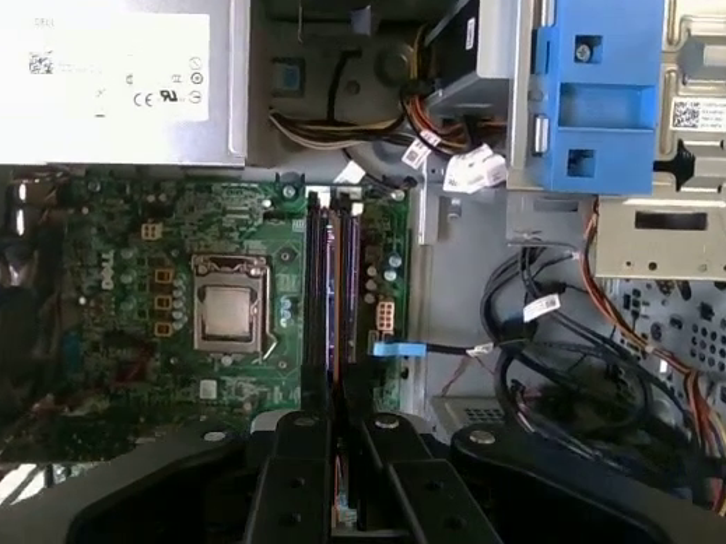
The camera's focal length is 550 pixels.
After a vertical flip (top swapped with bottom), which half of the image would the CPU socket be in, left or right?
left
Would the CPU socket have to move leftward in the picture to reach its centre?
no
